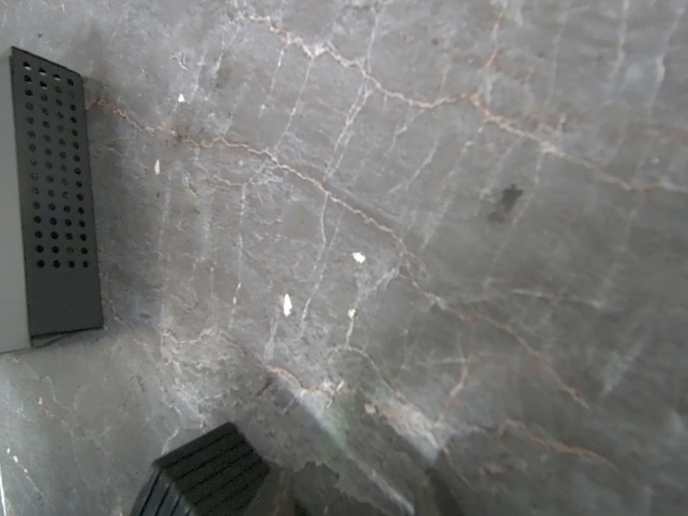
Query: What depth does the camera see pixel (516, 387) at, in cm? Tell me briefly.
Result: In camera coordinates, pixel (516, 387) has a depth of 8.8 centimeters.
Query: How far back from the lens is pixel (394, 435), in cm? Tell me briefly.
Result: The distance from the camera to pixel (394, 435) is 10.1 centimeters.
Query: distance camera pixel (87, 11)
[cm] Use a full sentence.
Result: The estimated depth of pixel (87, 11) from the camera is 17.2 centimeters.
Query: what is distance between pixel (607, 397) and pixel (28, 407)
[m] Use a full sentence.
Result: The direct distance between pixel (607, 397) and pixel (28, 407) works out to 0.226 meters.
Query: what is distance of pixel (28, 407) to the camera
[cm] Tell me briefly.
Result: Pixel (28, 407) has a depth from the camera of 18.6 centimeters.
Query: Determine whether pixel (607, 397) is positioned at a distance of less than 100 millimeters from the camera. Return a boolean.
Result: True
